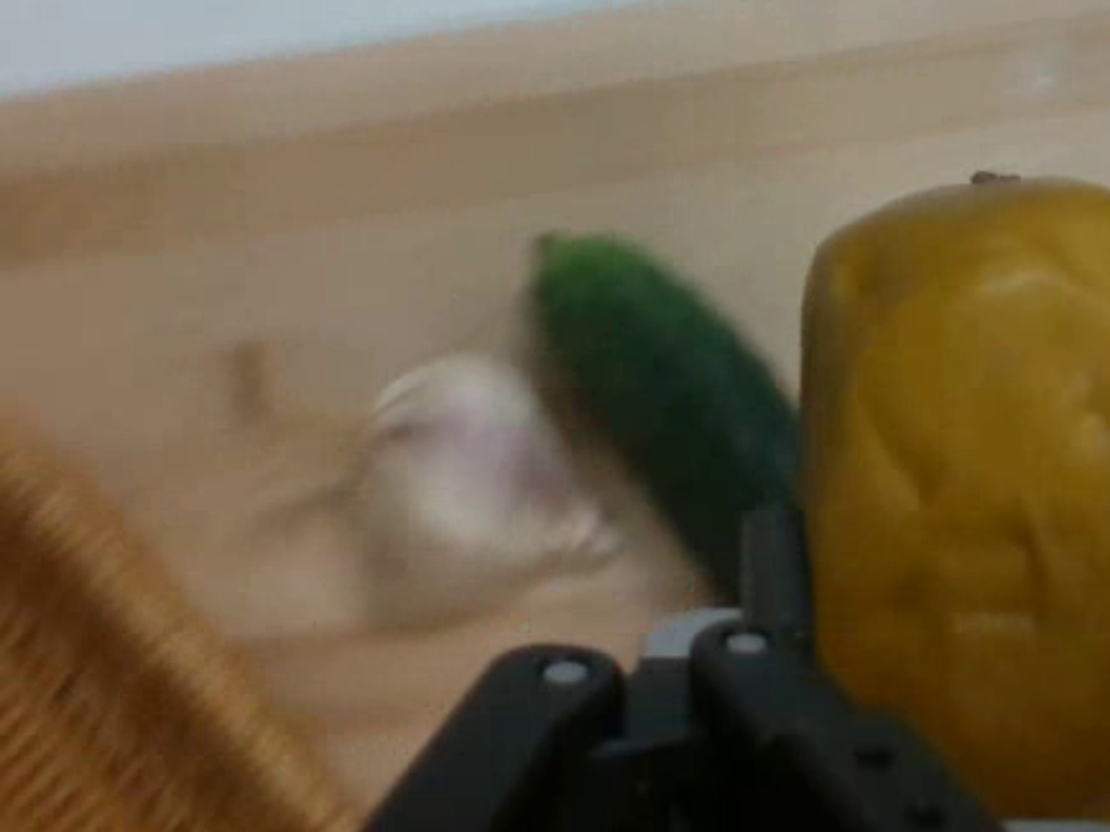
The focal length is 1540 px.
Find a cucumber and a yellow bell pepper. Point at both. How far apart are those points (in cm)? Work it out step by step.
Cucumber: at (664, 376), depth ≈ 33.6 cm
Yellow bell pepper: at (1021, 419), depth ≈ 14.6 cm
Offset across the image ≈ 4.3 cm
Depth offset = 33.6 - 14.6 = 19.0 cm
Total distance = sqrt(offset across the image^2 + depth offset^2) = sqrt(4.3^2 + 19.0^2) = 19.5 cm
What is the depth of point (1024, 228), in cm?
15.8
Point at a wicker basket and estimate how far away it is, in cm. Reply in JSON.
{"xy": [108, 772], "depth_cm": 35.1}
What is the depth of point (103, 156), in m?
0.390
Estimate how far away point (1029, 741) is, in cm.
14.7
